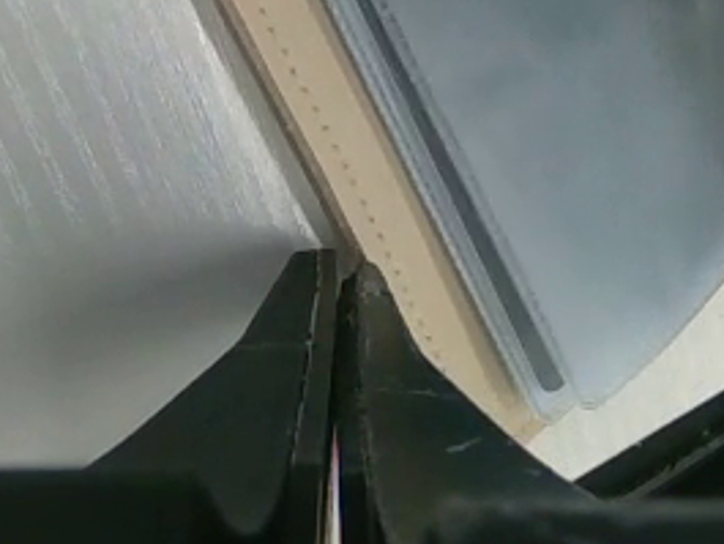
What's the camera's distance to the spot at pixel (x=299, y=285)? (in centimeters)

Estimated at 13.2 cm.

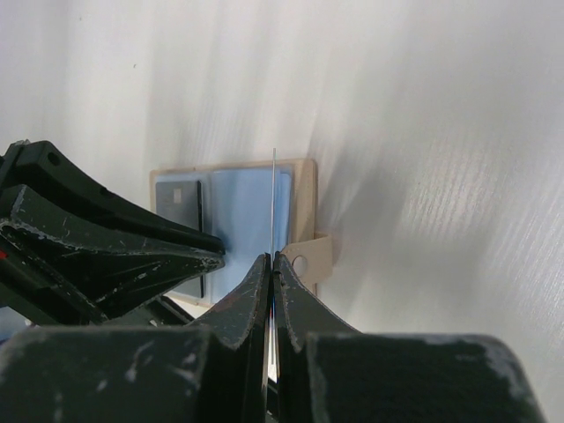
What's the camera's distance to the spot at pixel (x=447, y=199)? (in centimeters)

Estimated at 15.4 cm.

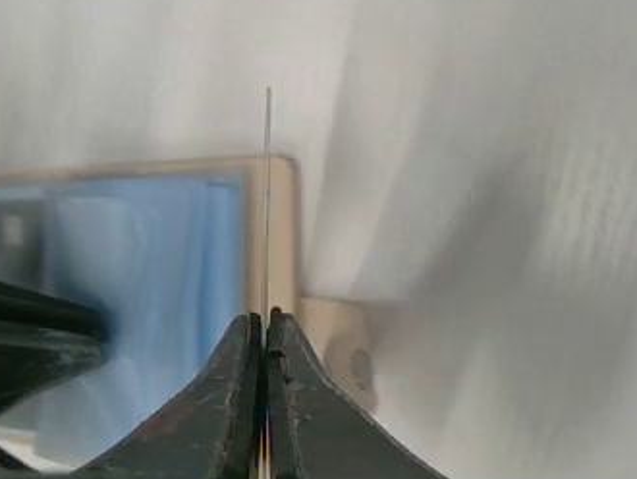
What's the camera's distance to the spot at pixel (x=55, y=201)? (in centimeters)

Estimated at 26.3 cm.

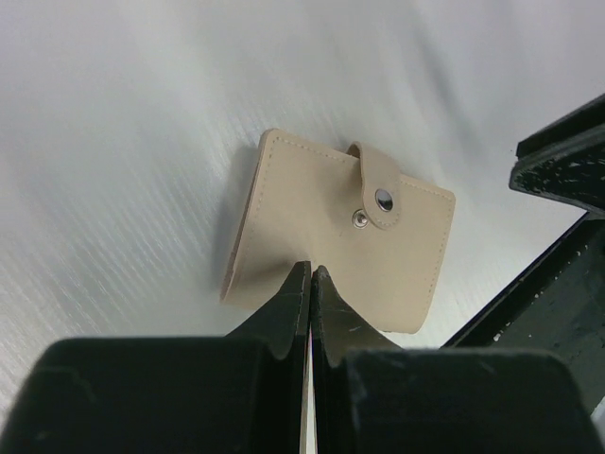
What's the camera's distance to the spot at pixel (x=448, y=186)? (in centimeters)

Estimated at 21.5 cm.

